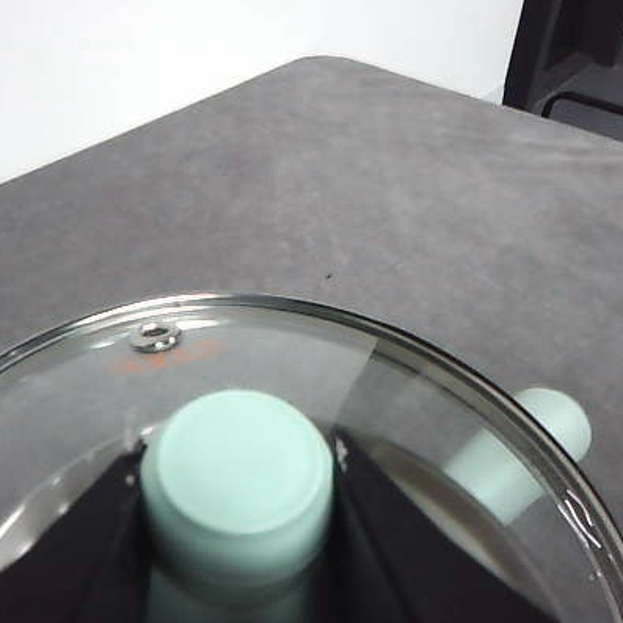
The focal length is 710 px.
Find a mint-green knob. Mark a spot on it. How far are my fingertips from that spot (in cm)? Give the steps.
Where the fingertips would meet: pixel (244, 460), depth ≈ 12.3 cm
Mint-green knob: pixel (236, 473), depth ≈ 10.1 cm
Forward = object depth − fingertip depth = 10.1 − 12.3 = -2.2 cm
Right of the fingertips ≈ -0.1 cm
Down from the fingertips ≈ -0.4 cm
Distance = √(forward² + right² + down²) = √((-2.2)² + (-0.1)² + (-0.4)²) = 2.2 cm
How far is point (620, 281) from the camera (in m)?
0.53
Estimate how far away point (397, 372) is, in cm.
17.6
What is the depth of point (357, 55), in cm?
96.1
